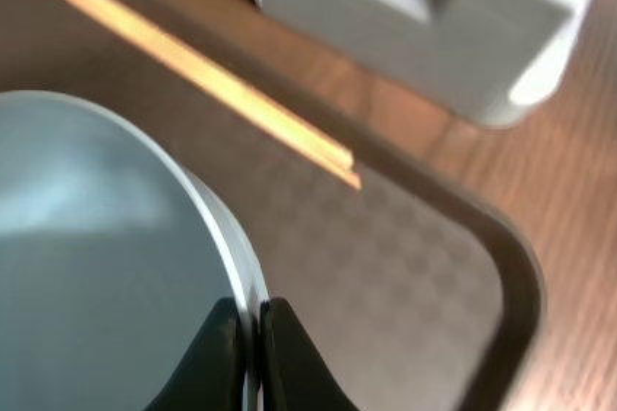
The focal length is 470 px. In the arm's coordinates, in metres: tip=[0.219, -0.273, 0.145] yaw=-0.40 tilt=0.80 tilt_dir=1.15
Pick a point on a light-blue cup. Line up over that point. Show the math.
Light-blue cup: pixel (19, 272)
Where the gripper would land: (245, 323)
Gap right in the picture ≈ -0.070 m
Gap up in the picture ≈ 0.015 m
Picture right, in the arm's axes = (cos(yaw), sin(yaw)) = (cos(-0.40), sin(-0.40)) = (0.921, -0.389)
Picture up, in the arm's axes = (-sin(yaw), cos(yaw)) = (0.389, 0.921)
Move = gap right × picture right + gap up × picture up = -0.070 × (0.921, -0.389) + 0.015 × (0.389, 0.921) = (-0.059, 0.041) m
New position = tip + move = (0.219, -0.273) + (-0.059, 0.041) = (0.160, -0.232) m
Length of the move = √((-0.059)² + 0.041²) = 0.072 m
Lined up already (within 0.02 m)? 0.072 ≥ 0.02, so no
